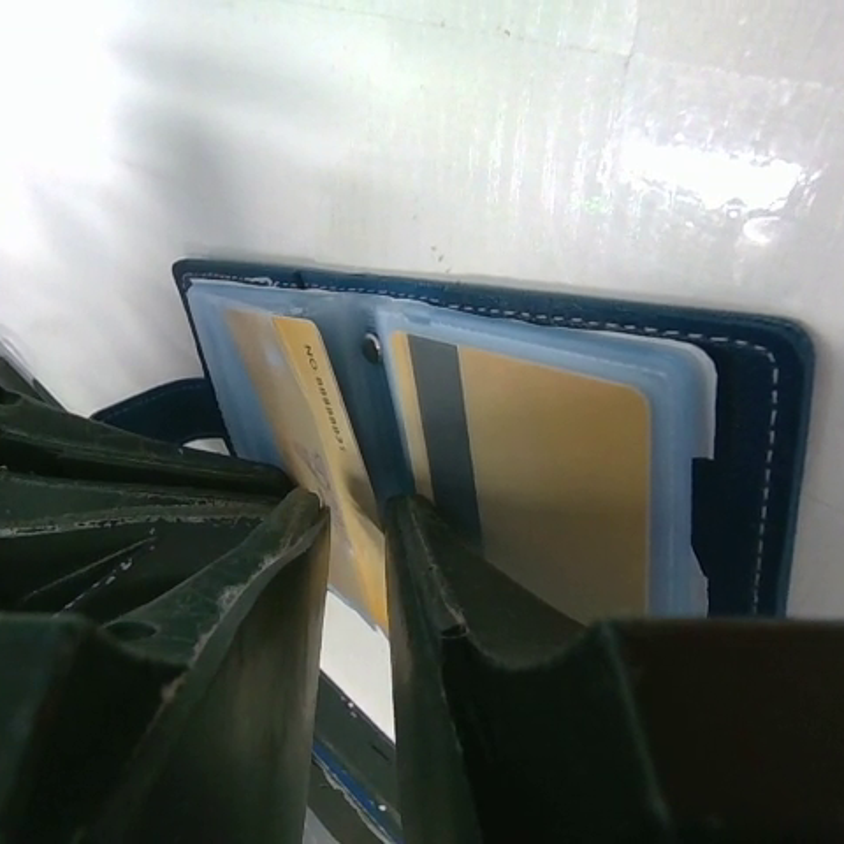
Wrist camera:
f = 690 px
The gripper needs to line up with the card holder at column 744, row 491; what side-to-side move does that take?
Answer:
Maybe 5.5 centimeters right.
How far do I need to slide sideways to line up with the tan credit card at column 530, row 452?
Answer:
Maybe 3.0 centimeters right.
